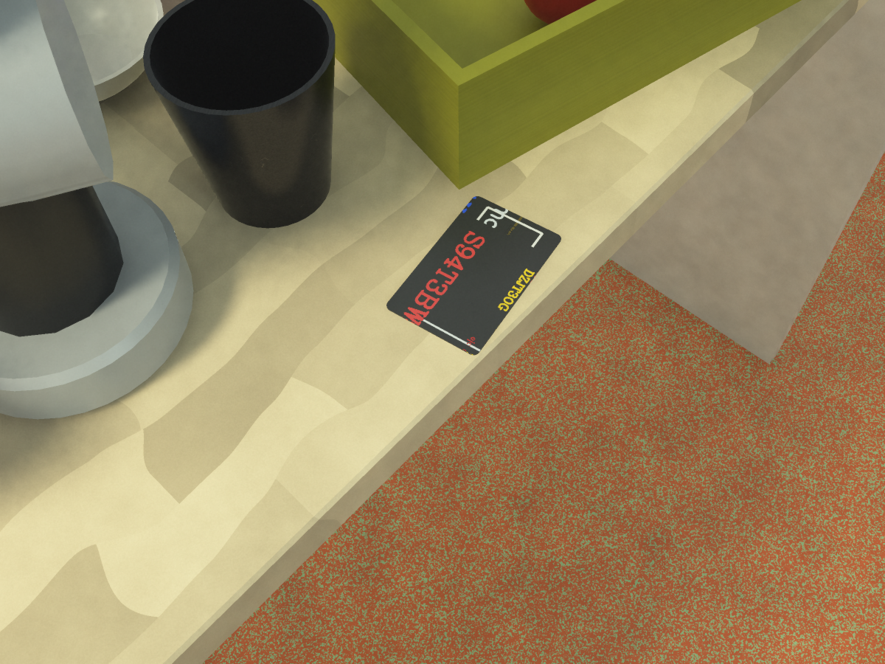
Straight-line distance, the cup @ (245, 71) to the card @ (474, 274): 16 centimeters.
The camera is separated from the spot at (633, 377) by 137 centimeters.
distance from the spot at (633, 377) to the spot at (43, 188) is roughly 111 centimeters
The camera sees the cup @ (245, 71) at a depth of 50 centimeters.
